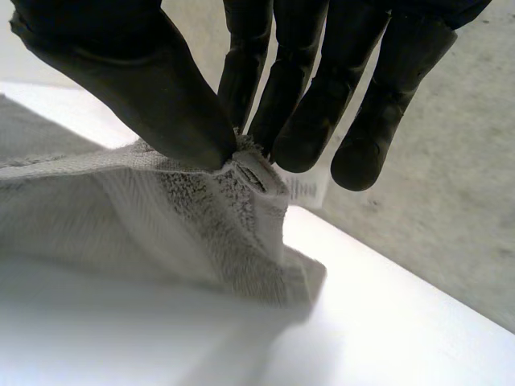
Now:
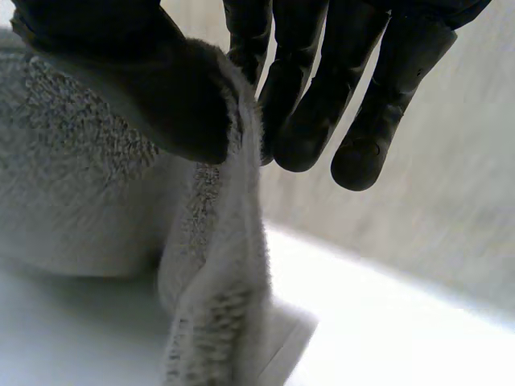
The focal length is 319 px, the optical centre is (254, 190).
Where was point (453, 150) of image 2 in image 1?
[494, 137]
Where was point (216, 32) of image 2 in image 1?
out of view
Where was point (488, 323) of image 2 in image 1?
[486, 337]
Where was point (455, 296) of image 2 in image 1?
[457, 300]
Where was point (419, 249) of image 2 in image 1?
[428, 243]
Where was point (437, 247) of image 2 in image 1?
[449, 244]
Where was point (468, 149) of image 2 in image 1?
[513, 139]
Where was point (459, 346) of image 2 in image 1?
[442, 360]
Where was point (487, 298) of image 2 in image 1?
[493, 309]
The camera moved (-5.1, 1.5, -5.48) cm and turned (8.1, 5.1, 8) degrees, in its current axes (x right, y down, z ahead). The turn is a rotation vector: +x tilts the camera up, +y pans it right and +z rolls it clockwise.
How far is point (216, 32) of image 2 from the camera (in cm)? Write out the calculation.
Match in image 1: out of view, so can't triangulate
Depth by eye ~ 73.6 cm
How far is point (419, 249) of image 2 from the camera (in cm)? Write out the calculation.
Match in image 1: (428, 243)
Lens distortion: small
With the camera's turn undone = (428, 243) rotated by (-8.1, -5.1, -8) degrees = (406, 264)
Disparity in y = 264 - 249 = 15 px
Pixels from centre = 264 - 190 = 74 px
Depth = (focal length * move down - pixels from centre * move ahead) / disparity = (319 * 1.5 - 74 * (-5.48)) / 15 = (478.5 - (-405.52)) / 15 = 884.02 / 15 = 58.9 cm
